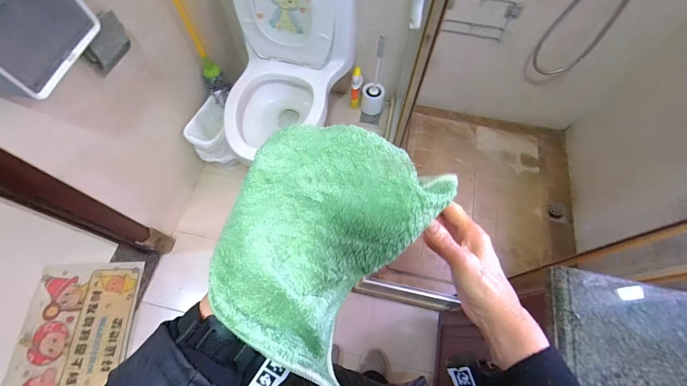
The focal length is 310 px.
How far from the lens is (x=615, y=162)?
4.065ft

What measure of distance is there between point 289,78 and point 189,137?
1.526ft

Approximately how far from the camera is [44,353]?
112.3cm

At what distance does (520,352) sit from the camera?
271 millimetres

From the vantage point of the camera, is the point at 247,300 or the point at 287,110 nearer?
the point at 247,300

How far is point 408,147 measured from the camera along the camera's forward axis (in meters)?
1.520

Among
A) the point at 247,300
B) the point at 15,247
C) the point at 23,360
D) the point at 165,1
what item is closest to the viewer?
the point at 247,300

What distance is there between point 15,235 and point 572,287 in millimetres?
2097

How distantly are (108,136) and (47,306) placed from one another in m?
0.754

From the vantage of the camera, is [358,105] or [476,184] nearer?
[476,184]

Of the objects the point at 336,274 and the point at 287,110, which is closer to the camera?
the point at 336,274

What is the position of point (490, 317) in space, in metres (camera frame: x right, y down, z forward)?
(0.138, 0.118, 0.290)

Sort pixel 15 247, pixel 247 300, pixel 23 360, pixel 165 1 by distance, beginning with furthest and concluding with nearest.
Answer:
pixel 15 247 → pixel 23 360 → pixel 165 1 → pixel 247 300

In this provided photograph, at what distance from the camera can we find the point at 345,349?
4.031 feet

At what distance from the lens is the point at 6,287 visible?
1.354 meters

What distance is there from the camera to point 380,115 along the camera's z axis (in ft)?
5.259

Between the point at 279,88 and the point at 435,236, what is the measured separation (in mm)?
1237

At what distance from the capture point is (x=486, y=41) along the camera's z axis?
4.087 ft

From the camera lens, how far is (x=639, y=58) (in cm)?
117.9

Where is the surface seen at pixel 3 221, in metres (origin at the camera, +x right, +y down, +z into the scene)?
(-1.572, 0.133, 1.421)

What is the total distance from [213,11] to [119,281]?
121.1 centimetres

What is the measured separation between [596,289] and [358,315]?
0.935m

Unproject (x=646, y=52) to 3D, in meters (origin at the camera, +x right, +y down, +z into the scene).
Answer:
(1.135, -0.525, 1.151)
